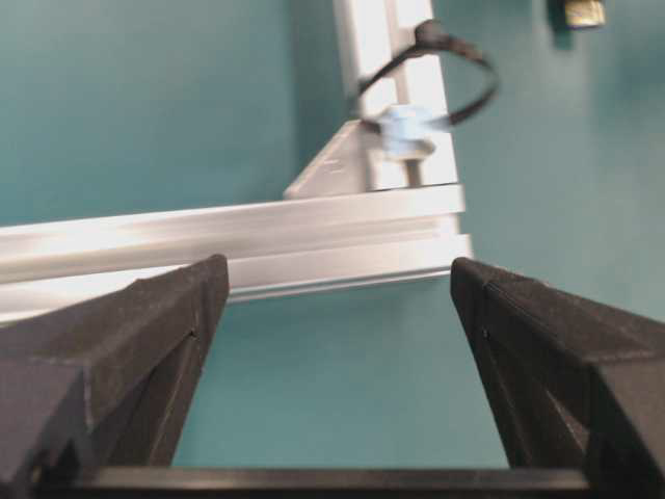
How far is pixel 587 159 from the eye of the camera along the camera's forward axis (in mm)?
274

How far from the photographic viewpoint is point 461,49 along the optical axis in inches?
6.80

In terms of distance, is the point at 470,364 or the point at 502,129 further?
the point at 502,129

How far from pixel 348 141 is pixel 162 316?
0.421 feet

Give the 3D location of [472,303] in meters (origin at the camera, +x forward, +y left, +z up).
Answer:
(0.146, -0.034, -0.013)

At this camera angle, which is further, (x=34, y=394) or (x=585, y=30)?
(x=585, y=30)

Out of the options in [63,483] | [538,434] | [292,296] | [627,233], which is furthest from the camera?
[627,233]

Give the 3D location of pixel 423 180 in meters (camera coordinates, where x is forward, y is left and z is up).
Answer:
(0.231, -0.036, 0.023)

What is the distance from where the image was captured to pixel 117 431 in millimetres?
127

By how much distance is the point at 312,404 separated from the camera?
0.239m

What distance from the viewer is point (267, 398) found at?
23.8cm

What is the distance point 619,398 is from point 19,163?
224mm

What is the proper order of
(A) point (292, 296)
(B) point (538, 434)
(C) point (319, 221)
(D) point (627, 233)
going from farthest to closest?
(D) point (627, 233) > (A) point (292, 296) > (C) point (319, 221) > (B) point (538, 434)

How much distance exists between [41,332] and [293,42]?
0.634 feet

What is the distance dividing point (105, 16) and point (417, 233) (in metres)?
0.150

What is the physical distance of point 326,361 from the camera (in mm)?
243

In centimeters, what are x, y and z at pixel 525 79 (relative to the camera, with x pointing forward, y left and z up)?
(27.8, -8.6, 7.0)

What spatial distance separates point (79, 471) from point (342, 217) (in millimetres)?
146

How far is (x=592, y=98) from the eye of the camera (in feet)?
0.920

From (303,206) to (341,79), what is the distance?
71mm

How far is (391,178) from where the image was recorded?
228 mm

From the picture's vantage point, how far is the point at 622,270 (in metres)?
0.266

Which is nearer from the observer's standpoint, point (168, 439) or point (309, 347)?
point (168, 439)
